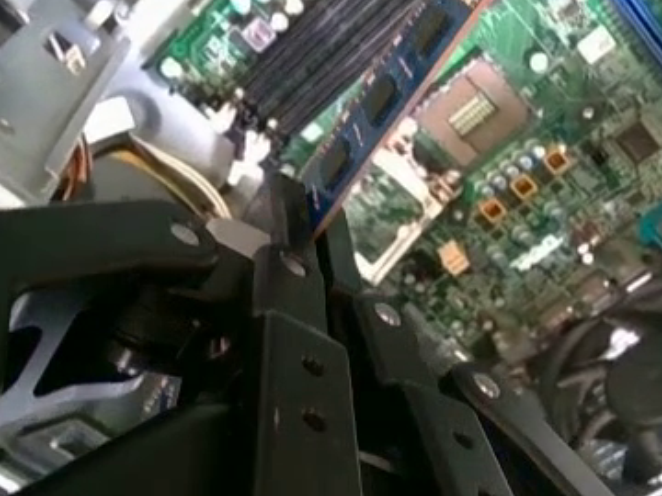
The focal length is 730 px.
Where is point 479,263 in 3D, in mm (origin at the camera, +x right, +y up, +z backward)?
(75, -8, -380)

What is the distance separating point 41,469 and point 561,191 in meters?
0.265

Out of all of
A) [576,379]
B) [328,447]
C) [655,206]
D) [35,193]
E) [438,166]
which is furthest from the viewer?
[655,206]

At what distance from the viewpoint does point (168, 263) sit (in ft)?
0.333

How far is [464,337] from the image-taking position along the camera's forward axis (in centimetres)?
40.6

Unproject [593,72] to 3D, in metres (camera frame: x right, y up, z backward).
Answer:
(0.116, 0.078, -0.333)

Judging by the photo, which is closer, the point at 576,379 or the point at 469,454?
the point at 469,454

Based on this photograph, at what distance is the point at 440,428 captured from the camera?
3.62 inches

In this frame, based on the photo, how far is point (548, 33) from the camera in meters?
0.322

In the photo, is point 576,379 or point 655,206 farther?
point 655,206

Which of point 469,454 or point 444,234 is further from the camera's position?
point 444,234

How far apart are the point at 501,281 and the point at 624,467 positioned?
0.125 metres

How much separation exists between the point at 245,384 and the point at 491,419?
0.137ft

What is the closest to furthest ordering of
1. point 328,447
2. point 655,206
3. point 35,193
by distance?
point 328,447 → point 35,193 → point 655,206

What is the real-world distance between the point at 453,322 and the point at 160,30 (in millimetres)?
214

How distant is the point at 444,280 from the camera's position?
1.263 feet

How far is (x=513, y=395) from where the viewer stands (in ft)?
0.394

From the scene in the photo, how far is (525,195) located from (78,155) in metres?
0.207

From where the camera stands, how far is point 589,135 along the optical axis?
0.349 meters

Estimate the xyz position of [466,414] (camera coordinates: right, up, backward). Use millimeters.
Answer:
(18, -22, -98)

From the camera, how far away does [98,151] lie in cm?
32.3

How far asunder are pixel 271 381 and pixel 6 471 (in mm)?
187

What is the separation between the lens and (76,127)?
220 mm
